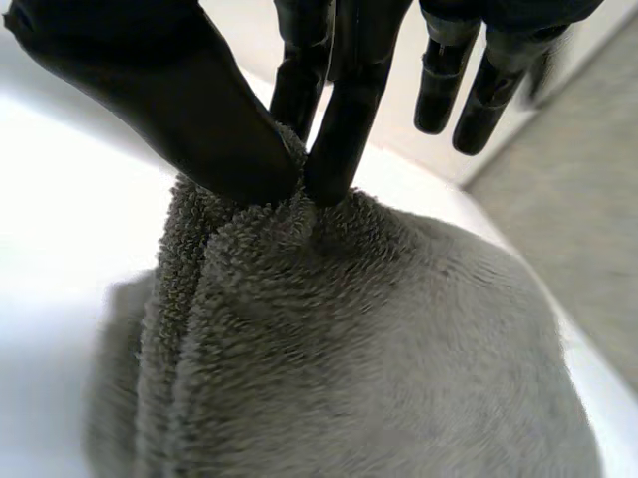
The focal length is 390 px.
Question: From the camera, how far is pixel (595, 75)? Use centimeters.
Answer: 73.6 cm

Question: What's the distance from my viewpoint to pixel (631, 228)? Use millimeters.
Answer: 617 mm

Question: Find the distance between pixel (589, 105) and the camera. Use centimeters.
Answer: 72.8 cm

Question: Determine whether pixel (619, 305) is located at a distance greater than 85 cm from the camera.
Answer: no

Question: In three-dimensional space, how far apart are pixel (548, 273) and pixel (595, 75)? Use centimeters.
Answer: 39.0 cm

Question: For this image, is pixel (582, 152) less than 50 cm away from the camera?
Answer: no

